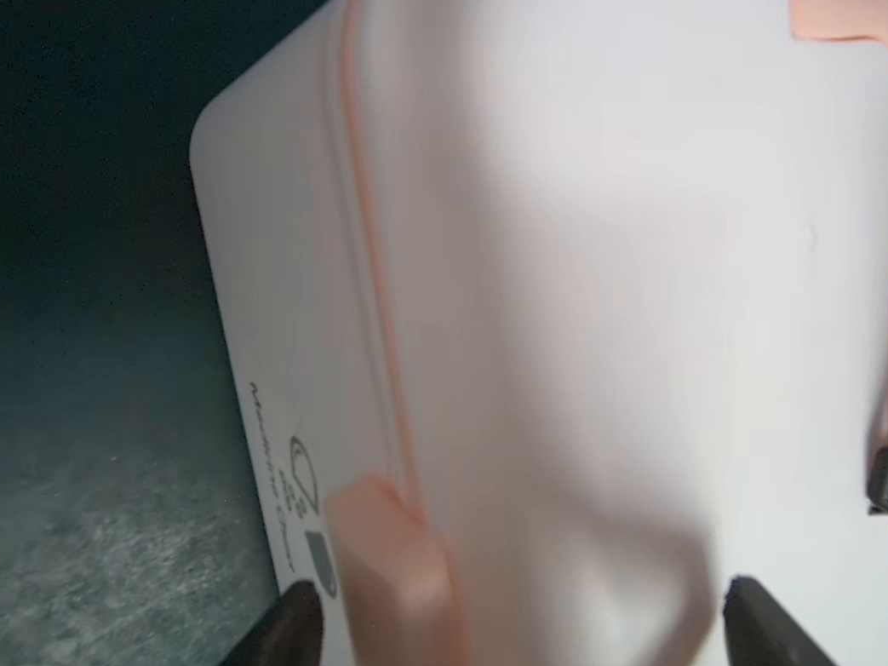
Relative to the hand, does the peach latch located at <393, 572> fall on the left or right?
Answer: Confirmed: left.
